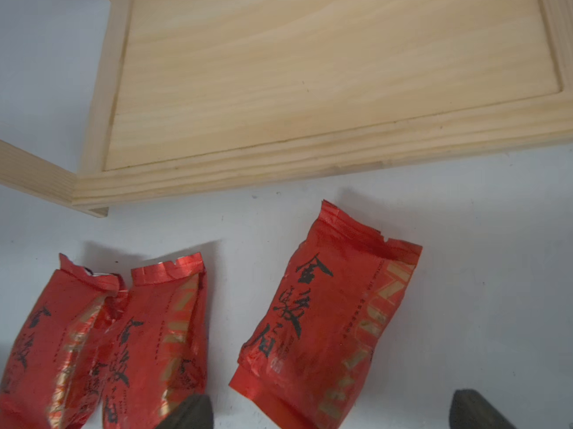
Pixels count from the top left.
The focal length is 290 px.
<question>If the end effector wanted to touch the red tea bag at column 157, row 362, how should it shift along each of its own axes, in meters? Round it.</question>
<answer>Left by 0.07 m / down by 0.03 m / forward by 0.04 m.</answer>
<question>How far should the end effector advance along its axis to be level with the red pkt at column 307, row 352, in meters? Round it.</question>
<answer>0.03 m.</answer>
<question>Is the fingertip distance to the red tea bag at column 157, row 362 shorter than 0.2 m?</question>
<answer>Yes.</answer>
